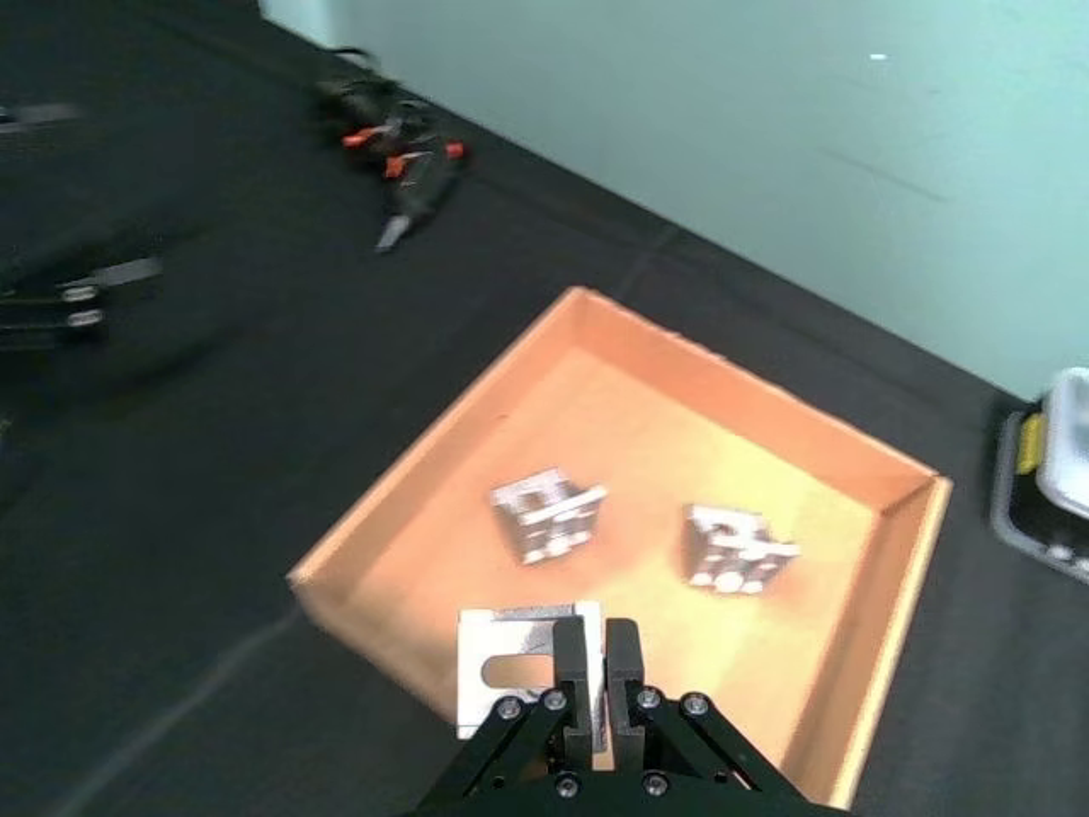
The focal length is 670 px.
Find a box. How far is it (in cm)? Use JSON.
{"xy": [599, 395], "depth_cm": 35.9}
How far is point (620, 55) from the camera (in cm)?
70.5
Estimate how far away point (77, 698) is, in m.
0.246
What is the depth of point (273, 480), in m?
0.309
